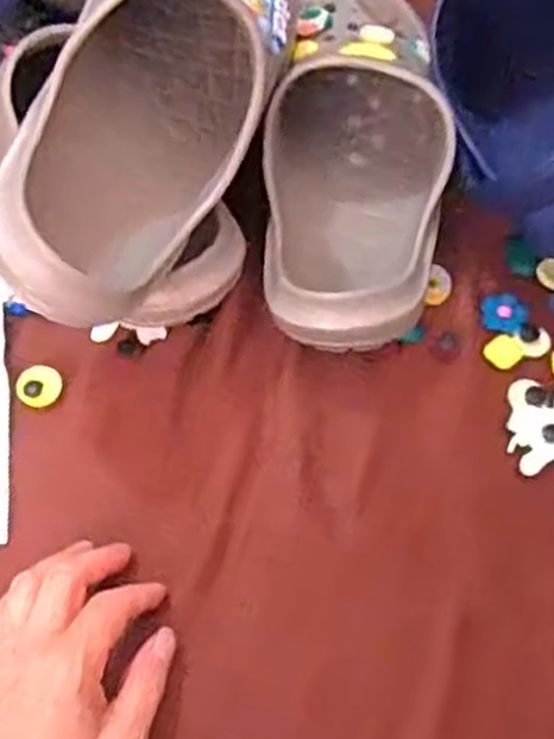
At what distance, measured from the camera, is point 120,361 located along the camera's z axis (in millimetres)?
520

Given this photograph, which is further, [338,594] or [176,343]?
[176,343]

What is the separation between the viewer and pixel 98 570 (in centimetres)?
43.0

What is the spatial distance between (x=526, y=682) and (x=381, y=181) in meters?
0.304

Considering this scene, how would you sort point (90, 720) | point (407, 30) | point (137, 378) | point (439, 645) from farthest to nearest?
point (407, 30) > point (137, 378) > point (439, 645) > point (90, 720)

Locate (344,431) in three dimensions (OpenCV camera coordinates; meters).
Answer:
(0.037, 0.035, 0.508)

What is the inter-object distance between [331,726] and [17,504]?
194 millimetres

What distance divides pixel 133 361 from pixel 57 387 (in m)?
0.046

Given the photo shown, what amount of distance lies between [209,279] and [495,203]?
0.159 meters

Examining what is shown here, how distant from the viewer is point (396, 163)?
1.930 ft

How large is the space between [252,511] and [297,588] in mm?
47

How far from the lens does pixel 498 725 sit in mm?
432

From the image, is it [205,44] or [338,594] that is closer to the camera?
[338,594]

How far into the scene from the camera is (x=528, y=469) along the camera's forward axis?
0.494 meters

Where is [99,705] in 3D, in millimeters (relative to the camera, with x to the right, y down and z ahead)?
(-76, 145, 385)

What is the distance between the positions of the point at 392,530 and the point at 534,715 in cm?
11.0

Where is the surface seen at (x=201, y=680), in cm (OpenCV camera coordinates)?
(-3.6, 15.0, 43.6)

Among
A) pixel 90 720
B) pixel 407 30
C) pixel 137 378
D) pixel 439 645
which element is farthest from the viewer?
pixel 407 30

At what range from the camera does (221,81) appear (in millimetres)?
527

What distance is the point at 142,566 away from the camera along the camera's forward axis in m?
0.458

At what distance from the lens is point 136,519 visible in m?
0.473

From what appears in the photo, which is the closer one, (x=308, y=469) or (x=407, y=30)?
(x=308, y=469)

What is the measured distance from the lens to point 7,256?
39.0cm
